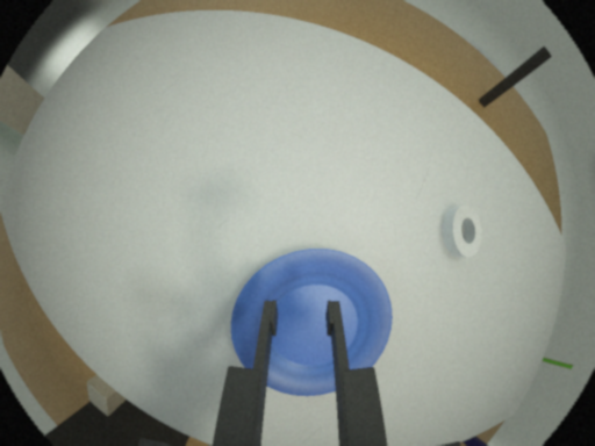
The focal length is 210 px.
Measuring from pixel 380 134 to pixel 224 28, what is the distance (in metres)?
0.315

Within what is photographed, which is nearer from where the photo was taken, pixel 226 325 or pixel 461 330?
pixel 226 325

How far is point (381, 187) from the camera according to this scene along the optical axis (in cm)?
20.2

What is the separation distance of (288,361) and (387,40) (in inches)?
96.44

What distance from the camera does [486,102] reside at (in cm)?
129.6

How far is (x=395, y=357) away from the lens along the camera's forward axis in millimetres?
179

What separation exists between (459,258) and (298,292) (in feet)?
0.683

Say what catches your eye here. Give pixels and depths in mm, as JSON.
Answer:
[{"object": "plate", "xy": [305, 317], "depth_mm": 174}]

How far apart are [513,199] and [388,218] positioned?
1.049 feet

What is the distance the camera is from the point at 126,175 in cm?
17.7

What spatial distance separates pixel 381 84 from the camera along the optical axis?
225 millimetres

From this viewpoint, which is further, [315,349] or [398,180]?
[398,180]

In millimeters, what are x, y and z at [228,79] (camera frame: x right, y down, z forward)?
(-87, -180, 204)

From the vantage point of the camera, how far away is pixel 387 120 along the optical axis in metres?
0.216

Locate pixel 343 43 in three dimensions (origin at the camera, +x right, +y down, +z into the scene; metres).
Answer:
(0.073, -0.286, 0.233)

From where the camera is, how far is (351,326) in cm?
17.6

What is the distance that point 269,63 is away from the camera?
0.698 ft

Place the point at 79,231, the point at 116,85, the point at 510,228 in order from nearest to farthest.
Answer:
the point at 79,231
the point at 116,85
the point at 510,228
